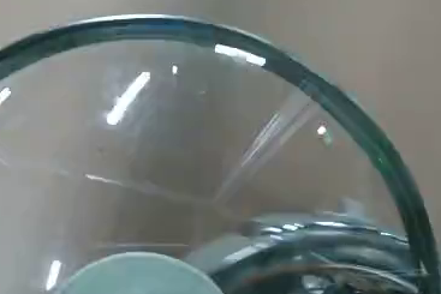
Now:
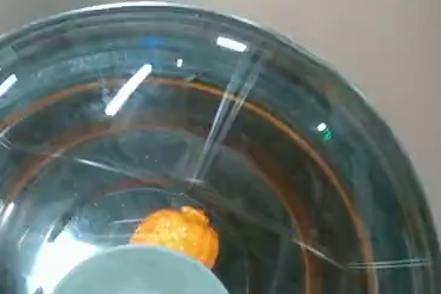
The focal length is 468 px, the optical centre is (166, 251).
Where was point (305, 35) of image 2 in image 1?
hidden
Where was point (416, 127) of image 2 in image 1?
out of view
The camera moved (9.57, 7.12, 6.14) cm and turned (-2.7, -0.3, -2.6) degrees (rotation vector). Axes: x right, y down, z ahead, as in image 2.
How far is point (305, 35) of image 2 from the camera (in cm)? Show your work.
In image 1: hidden, so can't triangulate
Depth by eye ≈ 31.4 cm
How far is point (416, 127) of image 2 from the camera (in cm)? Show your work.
In image 1: out of view, so can't triangulate
Depth by eye ≈ 31.9 cm
